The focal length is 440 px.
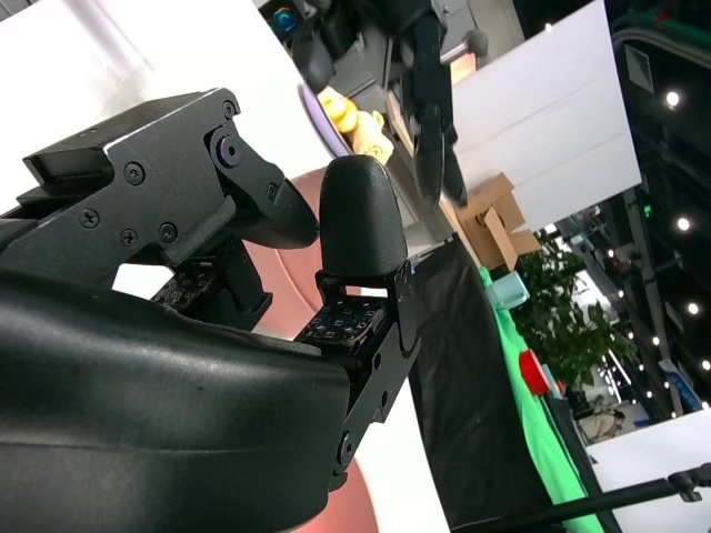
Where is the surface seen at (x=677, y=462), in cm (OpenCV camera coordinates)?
(119.2, 72.4, 162.0)

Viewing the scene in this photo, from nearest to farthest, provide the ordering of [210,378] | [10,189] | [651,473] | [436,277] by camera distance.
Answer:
[210,378]
[10,189]
[436,277]
[651,473]

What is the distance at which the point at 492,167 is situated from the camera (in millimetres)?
2299

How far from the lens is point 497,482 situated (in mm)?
834

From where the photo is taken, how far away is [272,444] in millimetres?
74

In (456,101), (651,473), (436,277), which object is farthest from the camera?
(456,101)

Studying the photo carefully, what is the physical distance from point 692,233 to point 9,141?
527.8 centimetres

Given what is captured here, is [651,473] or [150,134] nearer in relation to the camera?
[150,134]

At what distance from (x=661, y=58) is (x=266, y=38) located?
3.932 metres

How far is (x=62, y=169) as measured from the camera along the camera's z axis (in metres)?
0.074

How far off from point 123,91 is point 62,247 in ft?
1.008

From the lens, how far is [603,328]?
11.738 feet

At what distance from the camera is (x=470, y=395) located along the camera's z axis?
957 mm

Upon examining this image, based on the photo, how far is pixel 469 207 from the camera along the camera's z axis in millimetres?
2222

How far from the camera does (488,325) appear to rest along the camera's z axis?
40.57 inches

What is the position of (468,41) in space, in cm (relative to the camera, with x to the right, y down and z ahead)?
(59.2, -122.7, 234.6)

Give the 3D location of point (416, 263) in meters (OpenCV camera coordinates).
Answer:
(0.159, -0.015, 1.213)

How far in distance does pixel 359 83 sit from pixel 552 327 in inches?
103.94

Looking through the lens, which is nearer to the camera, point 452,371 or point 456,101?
point 452,371

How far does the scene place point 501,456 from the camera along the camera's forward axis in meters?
0.858

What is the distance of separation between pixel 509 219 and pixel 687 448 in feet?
4.111

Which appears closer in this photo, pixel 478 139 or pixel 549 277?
pixel 478 139

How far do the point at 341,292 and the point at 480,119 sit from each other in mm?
2246
